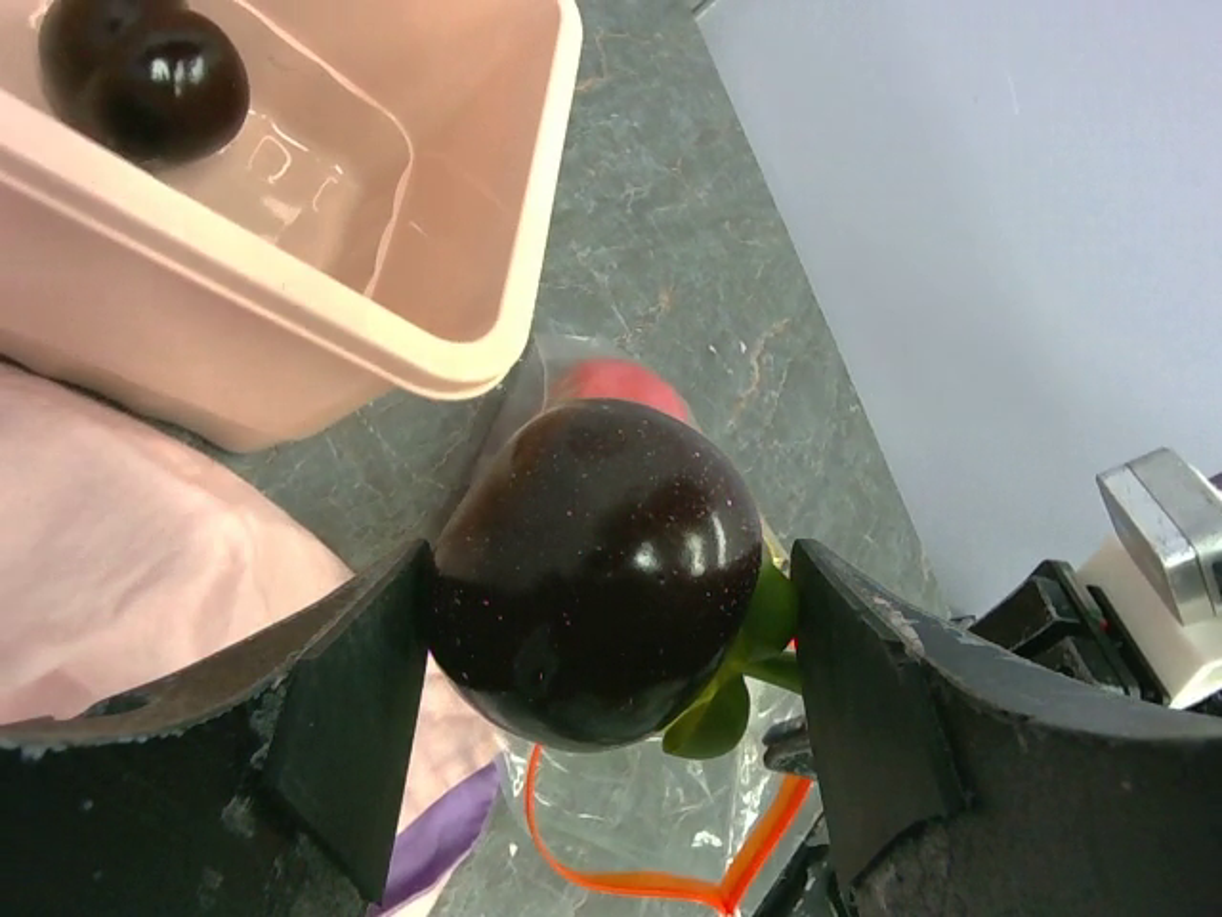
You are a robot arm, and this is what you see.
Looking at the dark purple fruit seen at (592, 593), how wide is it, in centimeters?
4.9 centimeters
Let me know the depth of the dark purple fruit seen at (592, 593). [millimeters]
110 millimeters
